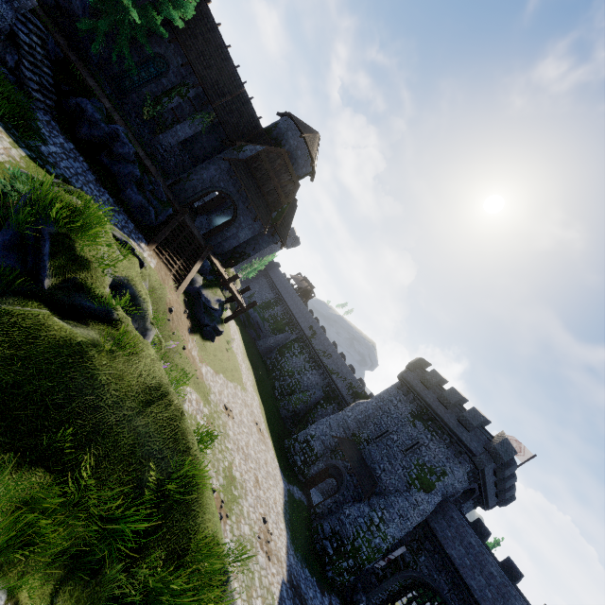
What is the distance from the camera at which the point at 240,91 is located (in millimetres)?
24047

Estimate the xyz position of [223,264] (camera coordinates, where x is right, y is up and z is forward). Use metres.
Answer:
(-7.60, 3.68, 29.11)

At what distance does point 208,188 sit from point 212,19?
1189cm

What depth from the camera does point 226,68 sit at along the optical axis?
2298 centimetres

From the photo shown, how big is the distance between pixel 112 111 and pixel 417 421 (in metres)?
33.2

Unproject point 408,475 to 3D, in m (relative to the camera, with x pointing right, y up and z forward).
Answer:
(8.88, -14.41, 25.27)

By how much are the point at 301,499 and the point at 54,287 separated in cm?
2674

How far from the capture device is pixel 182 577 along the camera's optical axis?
5.07 meters

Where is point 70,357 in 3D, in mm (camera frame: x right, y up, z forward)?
(-3716, -885, 4844)

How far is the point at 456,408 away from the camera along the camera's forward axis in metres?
27.2

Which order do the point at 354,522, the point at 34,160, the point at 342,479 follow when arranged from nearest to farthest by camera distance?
the point at 34,160 < the point at 354,522 < the point at 342,479

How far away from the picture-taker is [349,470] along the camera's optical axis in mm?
27453

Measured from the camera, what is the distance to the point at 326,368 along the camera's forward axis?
40.7 m

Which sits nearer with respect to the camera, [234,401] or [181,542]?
[181,542]

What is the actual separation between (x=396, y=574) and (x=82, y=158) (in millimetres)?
34638

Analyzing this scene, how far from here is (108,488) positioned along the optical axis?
475 cm

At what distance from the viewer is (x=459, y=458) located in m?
24.7

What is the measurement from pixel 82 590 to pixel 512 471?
101 ft

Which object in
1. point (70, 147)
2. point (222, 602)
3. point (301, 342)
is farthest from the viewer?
point (301, 342)

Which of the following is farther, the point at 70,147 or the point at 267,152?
the point at 267,152

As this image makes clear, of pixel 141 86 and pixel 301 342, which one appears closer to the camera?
pixel 141 86

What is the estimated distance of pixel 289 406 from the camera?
122ft

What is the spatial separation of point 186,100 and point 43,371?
2426 cm
